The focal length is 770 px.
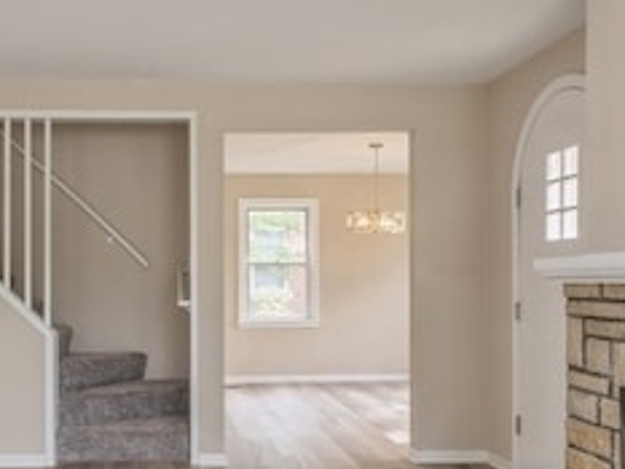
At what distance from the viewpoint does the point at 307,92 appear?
5.24m

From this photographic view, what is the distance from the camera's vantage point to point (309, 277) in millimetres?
9339

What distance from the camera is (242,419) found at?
6.73 meters

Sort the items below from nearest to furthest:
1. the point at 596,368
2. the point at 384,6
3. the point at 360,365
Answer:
the point at 596,368 → the point at 384,6 → the point at 360,365

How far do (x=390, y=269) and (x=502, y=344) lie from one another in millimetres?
4396

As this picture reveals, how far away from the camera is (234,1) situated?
3.60m

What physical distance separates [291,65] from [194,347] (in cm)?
188

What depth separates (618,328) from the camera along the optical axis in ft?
9.75

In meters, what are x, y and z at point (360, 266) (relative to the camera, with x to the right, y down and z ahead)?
(0.51, 0.41, 9.44)

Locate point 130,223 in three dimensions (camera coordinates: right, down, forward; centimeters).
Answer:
(-144, -8, 585)

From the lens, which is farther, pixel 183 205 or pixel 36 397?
pixel 183 205

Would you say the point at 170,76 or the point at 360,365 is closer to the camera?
the point at 170,76

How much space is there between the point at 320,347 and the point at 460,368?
4.05m

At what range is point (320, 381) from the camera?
9.09 m

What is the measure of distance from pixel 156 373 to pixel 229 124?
2040 mm

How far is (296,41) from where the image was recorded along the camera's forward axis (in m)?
4.26

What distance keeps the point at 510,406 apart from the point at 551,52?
2.11 m

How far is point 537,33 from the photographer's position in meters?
4.37

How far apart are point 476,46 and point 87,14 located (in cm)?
214

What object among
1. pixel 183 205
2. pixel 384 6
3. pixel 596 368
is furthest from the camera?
pixel 183 205

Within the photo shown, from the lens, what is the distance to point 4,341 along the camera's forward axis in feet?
15.3

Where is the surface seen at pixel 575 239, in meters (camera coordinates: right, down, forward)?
(1.34, 0.05, 4.32)

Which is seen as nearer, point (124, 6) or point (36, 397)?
point (124, 6)
